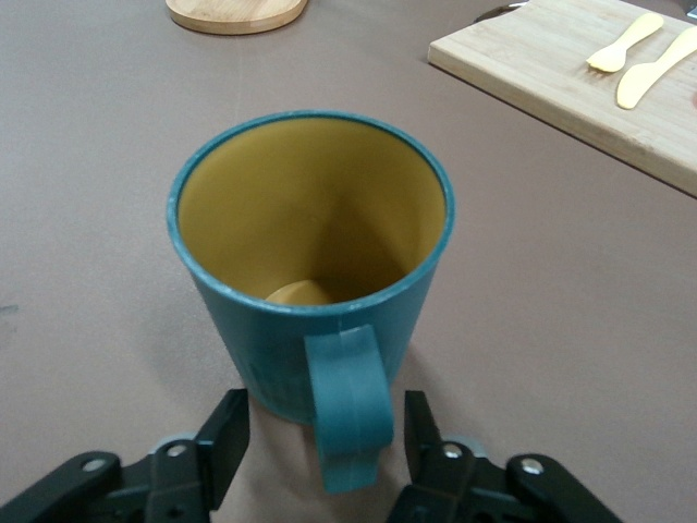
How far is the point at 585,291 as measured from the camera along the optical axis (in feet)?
0.732

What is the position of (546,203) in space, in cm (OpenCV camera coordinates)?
(12.2, -4.0, 26.5)

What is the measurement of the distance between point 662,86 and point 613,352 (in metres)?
0.251

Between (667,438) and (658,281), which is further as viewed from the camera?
(658,281)

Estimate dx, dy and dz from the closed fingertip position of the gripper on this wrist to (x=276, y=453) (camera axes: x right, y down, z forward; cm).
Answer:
(-2.0, 1.3, 0.4)

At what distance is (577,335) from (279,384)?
0.154 m

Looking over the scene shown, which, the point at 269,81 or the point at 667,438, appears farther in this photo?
the point at 269,81

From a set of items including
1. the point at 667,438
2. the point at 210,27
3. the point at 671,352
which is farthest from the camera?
the point at 210,27

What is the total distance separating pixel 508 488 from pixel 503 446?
75 millimetres

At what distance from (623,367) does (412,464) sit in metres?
0.125

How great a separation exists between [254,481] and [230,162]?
0.390ft

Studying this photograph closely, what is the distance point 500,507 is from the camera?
4.01 inches

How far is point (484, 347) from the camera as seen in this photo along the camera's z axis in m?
0.201

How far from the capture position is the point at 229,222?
0.495 feet

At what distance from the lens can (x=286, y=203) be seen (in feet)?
0.550

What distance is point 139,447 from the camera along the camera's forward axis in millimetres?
168

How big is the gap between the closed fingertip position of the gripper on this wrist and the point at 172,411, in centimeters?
6.7

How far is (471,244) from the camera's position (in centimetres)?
24.2

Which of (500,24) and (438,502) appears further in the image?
(500,24)

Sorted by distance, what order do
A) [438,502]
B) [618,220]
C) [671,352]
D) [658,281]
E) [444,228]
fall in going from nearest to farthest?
1. [438,502]
2. [444,228]
3. [671,352]
4. [658,281]
5. [618,220]

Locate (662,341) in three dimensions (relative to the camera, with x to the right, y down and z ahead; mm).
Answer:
(153, 37, 206)

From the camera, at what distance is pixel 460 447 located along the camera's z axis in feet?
0.375

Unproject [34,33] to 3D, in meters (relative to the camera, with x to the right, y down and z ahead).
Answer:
(-0.291, -0.213, 0.384)

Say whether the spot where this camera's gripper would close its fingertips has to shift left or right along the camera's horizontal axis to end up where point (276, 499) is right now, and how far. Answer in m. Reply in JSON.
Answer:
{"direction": "left", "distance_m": 0.018}

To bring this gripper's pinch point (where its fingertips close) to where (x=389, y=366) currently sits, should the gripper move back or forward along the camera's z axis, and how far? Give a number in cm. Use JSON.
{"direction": "back", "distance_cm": 2.1}

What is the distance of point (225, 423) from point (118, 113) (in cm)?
27.6

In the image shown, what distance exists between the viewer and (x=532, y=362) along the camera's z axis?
0.645 feet
